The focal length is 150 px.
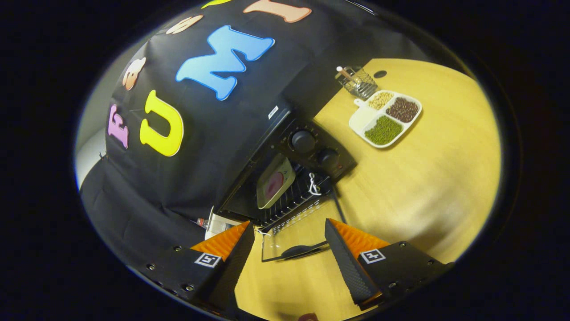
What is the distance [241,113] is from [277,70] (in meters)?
0.210

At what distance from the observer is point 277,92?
419 mm

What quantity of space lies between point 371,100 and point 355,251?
35.2 cm

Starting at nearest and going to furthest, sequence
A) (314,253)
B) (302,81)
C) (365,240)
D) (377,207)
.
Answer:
(365,240) < (377,207) < (314,253) < (302,81)

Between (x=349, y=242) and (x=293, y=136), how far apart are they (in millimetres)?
170

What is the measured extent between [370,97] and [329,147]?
217mm

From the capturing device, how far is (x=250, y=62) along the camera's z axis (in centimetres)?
33.9

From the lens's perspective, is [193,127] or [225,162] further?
[225,162]

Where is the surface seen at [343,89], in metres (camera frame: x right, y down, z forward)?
(0.201, -0.296, 0.415)

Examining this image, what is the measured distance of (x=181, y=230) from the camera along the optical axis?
0.859 meters

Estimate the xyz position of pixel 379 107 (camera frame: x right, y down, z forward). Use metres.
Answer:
(0.205, -0.141, 0.244)

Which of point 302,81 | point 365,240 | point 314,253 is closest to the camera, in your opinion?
point 365,240

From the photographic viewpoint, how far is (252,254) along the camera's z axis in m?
0.408

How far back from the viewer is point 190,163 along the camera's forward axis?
1.814 feet

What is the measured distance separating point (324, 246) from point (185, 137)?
63.0 cm

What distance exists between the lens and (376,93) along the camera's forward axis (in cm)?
26.1

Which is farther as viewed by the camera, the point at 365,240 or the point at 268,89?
the point at 268,89

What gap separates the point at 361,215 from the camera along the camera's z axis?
0.676 feet

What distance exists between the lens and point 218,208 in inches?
11.76

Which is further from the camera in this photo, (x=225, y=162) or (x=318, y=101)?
(x=225, y=162)

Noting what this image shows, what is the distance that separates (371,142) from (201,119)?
54.1cm

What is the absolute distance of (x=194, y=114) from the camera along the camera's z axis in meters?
0.423

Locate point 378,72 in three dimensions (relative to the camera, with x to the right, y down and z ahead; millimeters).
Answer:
(287, -322, 283)
